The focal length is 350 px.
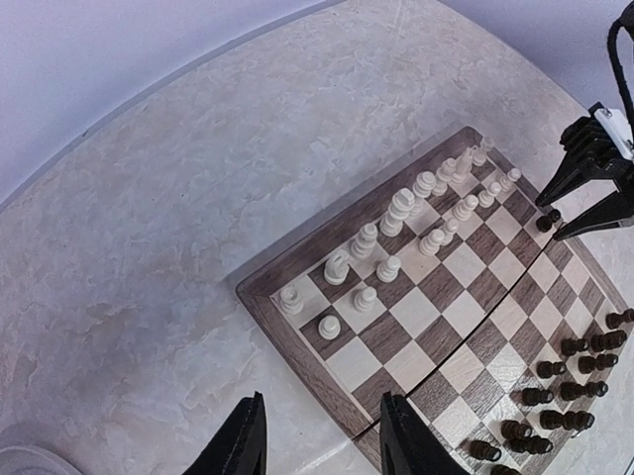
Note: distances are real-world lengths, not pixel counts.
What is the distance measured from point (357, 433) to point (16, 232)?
1.321 ft

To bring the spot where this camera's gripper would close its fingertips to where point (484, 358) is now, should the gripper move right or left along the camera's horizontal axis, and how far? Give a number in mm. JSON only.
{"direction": "right", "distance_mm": 129}

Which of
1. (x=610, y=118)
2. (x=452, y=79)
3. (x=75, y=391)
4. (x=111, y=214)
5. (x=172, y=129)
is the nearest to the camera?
(x=610, y=118)

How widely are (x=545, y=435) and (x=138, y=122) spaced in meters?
0.515

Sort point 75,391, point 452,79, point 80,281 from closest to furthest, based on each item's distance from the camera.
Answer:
point 75,391, point 80,281, point 452,79

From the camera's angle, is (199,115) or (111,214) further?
(199,115)

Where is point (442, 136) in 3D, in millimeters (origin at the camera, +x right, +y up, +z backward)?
(137, 113, -359)

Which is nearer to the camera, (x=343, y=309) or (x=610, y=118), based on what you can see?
(x=610, y=118)

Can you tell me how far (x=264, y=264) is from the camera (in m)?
0.269

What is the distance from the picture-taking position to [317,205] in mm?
318

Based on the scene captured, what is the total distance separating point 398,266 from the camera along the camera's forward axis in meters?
0.244

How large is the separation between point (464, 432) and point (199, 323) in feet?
0.743

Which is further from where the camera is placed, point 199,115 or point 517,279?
point 199,115

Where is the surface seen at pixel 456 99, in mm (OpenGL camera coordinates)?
(170, 171, -386)

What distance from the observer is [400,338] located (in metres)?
0.248

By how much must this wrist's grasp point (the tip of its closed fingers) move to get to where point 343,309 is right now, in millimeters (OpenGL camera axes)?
(17, -2, -162)

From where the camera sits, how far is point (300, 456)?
0.233 metres

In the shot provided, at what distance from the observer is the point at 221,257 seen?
294 mm

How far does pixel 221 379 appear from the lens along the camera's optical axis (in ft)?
0.833

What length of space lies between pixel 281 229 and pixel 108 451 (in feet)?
0.832

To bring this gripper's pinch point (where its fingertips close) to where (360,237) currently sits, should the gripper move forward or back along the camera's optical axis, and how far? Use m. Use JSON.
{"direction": "forward", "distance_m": 0.156}

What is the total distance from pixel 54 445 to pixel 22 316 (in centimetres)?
13.3

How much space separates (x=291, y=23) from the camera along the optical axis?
433 millimetres

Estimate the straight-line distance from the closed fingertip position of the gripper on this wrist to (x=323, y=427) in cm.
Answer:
17.7

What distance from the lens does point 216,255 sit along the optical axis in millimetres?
294

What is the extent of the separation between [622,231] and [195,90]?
558 mm

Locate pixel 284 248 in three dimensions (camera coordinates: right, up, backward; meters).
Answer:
(-0.029, -0.009, -0.300)
